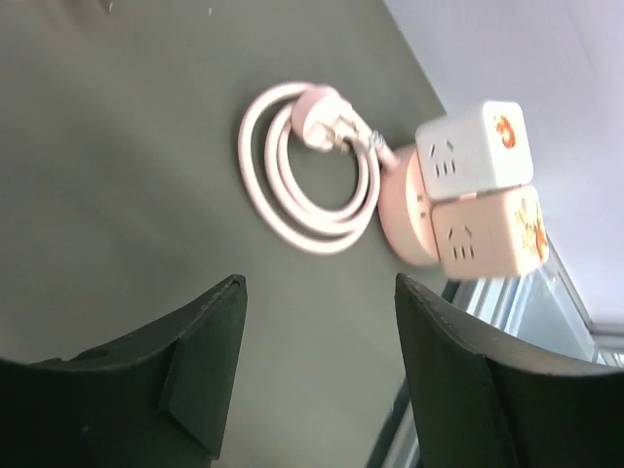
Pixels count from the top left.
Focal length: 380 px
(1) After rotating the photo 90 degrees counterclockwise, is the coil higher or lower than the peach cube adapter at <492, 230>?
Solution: lower
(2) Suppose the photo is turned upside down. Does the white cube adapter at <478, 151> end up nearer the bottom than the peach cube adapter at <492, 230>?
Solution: yes
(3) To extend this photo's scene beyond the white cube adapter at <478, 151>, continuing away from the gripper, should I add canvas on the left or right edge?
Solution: right
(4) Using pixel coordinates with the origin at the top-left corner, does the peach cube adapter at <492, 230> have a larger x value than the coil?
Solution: yes
